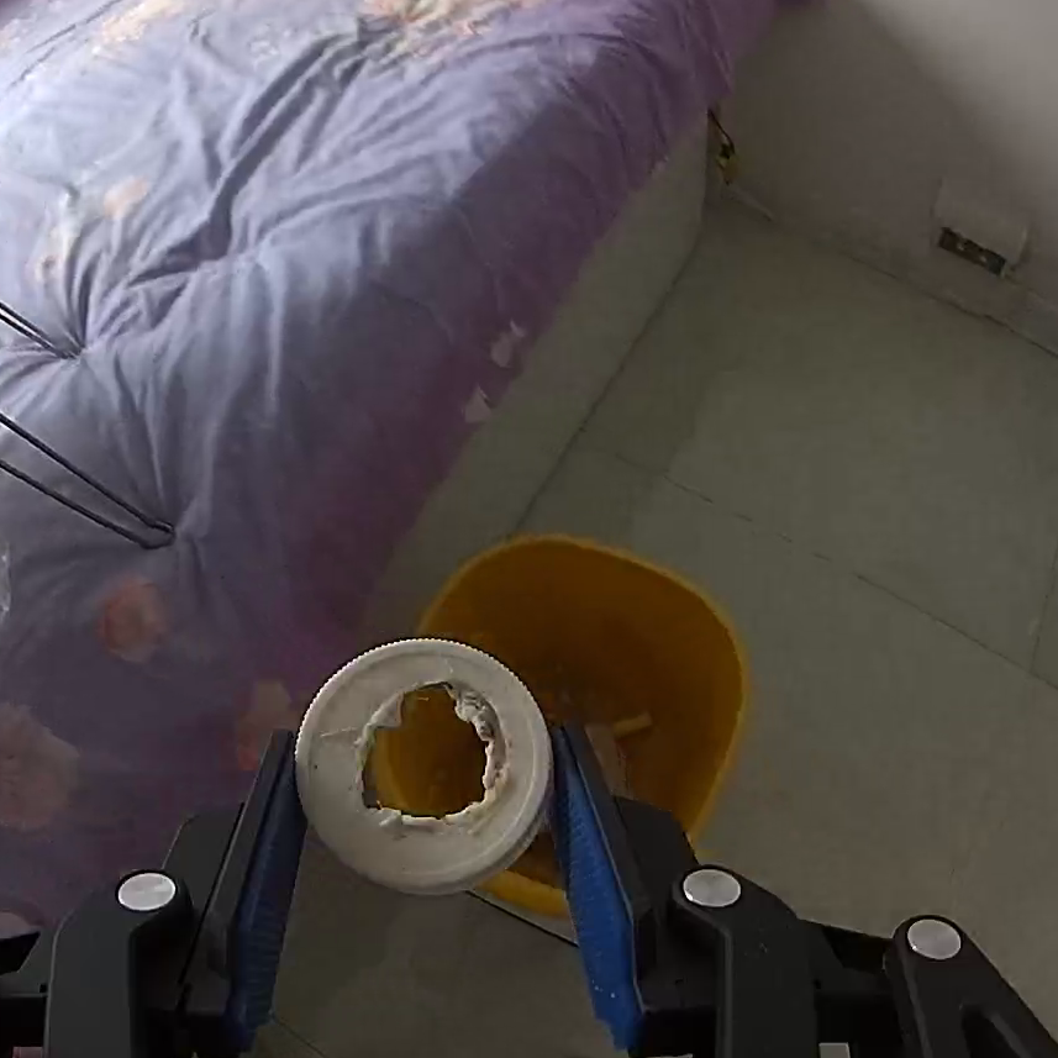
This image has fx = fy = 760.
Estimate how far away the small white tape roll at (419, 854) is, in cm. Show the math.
Actual span ≈ 3.8 cm
Edge pixels: (296, 743), (548, 788)
Span in the image = √((548 - 296)² + (788 - 743)²) = 256 px
Depth = focal length · actual span / span in the image = 760 · 3.8 / 256 = 11.3 cm
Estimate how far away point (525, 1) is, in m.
0.601
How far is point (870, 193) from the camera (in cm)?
89.0
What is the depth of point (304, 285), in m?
0.472
